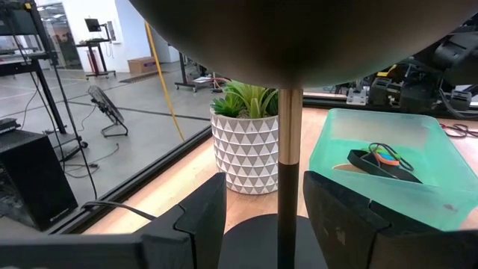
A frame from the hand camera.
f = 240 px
Q: Tell me how far the end effector's fingertips are from the plant pot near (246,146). Round it. Reply in plain English.
A: 24 cm.
